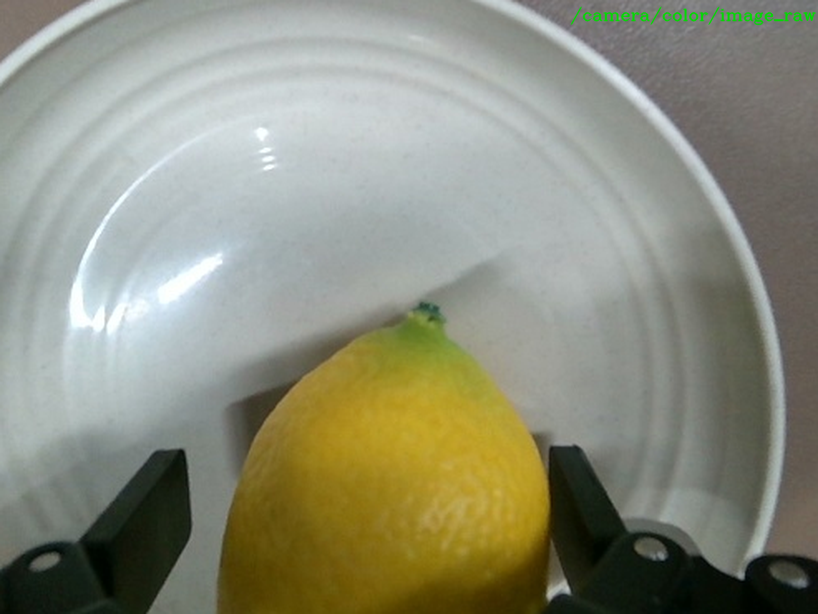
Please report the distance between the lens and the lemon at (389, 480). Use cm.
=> 11 cm.
